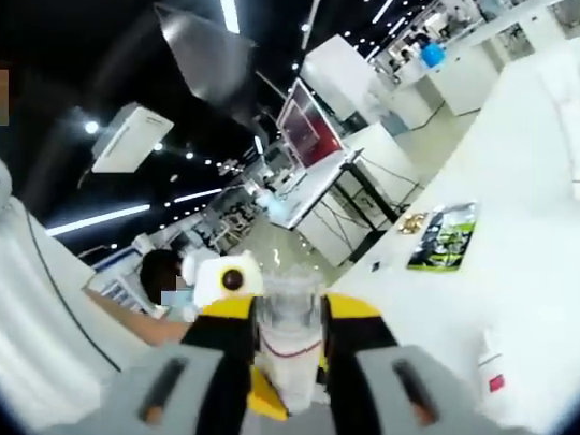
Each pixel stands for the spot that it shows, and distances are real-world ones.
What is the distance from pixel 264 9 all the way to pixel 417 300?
140.23 inches

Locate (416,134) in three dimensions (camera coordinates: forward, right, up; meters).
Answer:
(3.075, 2.070, 1.297)

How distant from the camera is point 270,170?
4.386 m

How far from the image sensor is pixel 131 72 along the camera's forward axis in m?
1.560

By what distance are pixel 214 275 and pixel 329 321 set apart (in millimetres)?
136

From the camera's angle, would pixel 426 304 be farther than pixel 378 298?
No

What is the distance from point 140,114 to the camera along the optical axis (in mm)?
1885

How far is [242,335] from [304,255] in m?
2.874

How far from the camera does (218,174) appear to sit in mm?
5214

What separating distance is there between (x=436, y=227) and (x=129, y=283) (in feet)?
18.489

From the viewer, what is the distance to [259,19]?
7.512 feet

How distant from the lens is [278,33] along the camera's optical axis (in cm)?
285.4

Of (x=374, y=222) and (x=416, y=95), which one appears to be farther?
(x=416, y=95)

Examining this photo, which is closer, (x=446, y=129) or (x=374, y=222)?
(x=374, y=222)

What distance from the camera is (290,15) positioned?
252.3 cm

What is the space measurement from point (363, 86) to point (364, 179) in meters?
4.213

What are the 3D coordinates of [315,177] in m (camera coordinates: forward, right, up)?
(0.648, 0.074, 0.116)

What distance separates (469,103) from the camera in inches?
73.13

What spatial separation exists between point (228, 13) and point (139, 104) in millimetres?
1344

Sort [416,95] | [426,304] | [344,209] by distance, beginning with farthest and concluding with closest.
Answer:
[416,95] → [344,209] → [426,304]

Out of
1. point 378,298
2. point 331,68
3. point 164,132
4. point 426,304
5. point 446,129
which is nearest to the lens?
point 426,304

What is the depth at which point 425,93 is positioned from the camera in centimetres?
287.5

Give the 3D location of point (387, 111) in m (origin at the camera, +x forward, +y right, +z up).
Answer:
(3.666, 1.876, 1.987)
